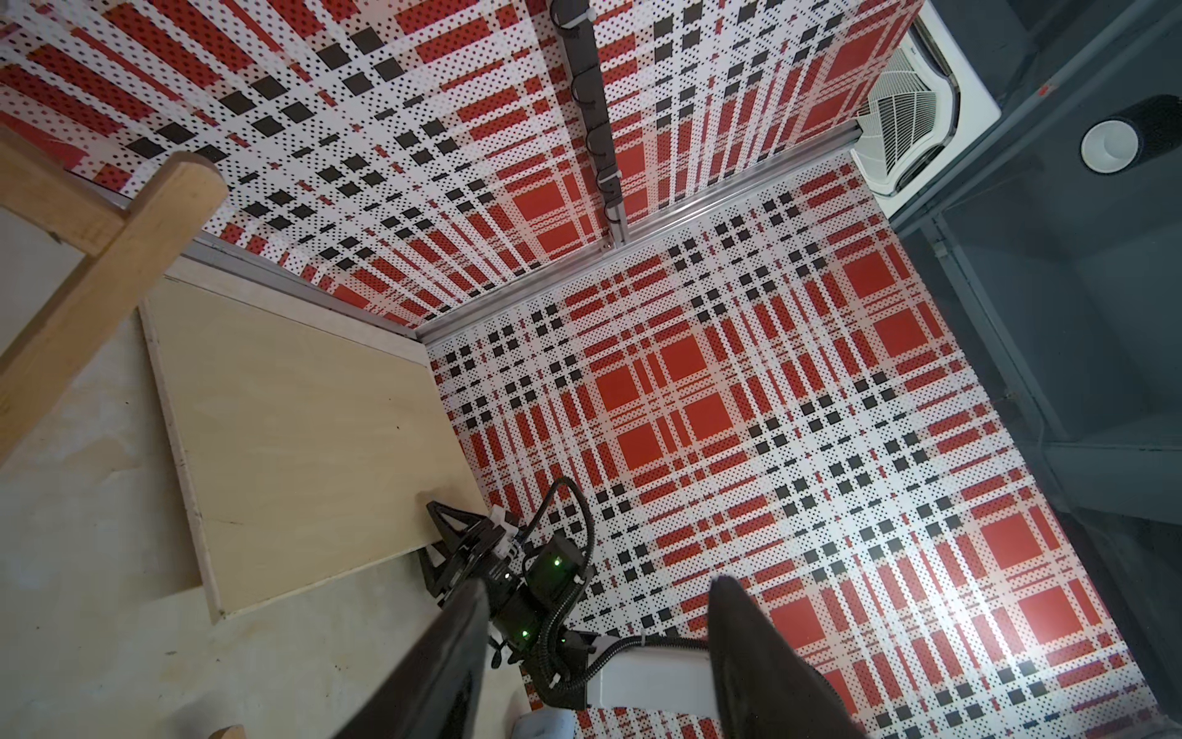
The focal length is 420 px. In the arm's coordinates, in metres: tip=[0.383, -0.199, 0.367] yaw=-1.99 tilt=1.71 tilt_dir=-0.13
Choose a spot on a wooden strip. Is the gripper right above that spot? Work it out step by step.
Wooden strip: at (112, 278)
Spot straight below the gripper: below the image
Offset right in the image: about -0.154 m
Offset up in the image: about 0.086 m
Image right, in the arm's axes = (cos(yaw), sin(yaw)) = (cos(-1.99), sin(-1.99)) = (-0.407, -0.913)
Image up, in the arm's axes = (-sin(yaw), cos(yaw)) = (0.913, -0.407)
Move = offset right * image right + offset up * image up = -0.154 * (-0.407, -0.913) + 0.086 * (0.913, -0.407) = (0.141, 0.106) m
Goal = tip + move = (0.383, -0.199) + (0.141, 0.106) = (0.524, -0.093) m
Length of the move = sqrt(0.141^2 + 0.106^2) = 0.176 m
Lined up (within 0.02 m)? 0.176 >= 0.02, so no
